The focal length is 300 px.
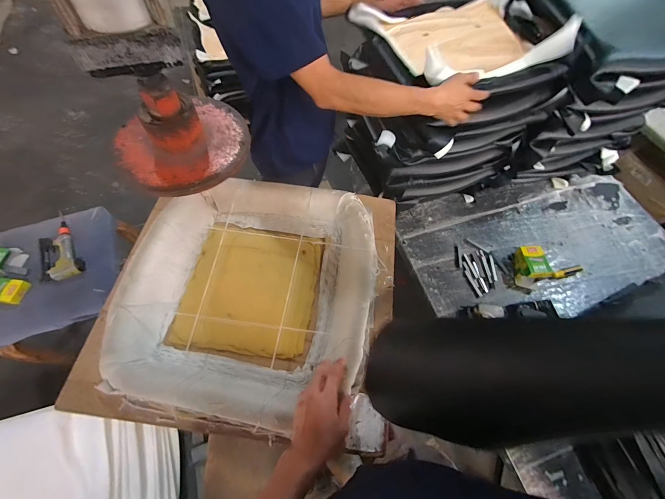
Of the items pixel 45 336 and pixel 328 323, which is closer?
pixel 328 323

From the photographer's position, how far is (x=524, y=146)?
1.044 metres

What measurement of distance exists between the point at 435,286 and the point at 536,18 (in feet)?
2.922

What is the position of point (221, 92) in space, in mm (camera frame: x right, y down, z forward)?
(-776, -1091, 2099)

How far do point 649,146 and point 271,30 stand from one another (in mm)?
2254

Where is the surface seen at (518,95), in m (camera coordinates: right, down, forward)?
(0.516, -0.425, 0.834)

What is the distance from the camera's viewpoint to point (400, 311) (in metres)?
1.072

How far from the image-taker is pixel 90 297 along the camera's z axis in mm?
1073

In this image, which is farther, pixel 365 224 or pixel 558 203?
pixel 558 203

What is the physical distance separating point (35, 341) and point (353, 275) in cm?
137.2

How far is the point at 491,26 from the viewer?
35.00 inches

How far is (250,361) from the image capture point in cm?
65.7

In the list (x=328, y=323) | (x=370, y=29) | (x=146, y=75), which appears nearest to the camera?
(x=146, y=75)

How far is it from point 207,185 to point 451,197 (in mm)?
1162

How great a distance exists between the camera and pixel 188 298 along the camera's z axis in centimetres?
69.0

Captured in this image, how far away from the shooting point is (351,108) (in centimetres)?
66.7

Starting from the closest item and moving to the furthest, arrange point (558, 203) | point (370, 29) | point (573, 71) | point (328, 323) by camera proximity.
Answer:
point (328, 323)
point (573, 71)
point (370, 29)
point (558, 203)

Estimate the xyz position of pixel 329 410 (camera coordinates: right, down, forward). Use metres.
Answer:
(-0.005, 0.266, 0.500)

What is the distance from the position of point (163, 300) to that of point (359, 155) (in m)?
0.954

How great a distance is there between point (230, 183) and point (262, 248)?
207 millimetres

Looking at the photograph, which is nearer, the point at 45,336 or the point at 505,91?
the point at 505,91

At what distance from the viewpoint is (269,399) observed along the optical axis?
571mm

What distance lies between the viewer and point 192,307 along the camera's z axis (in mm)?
673
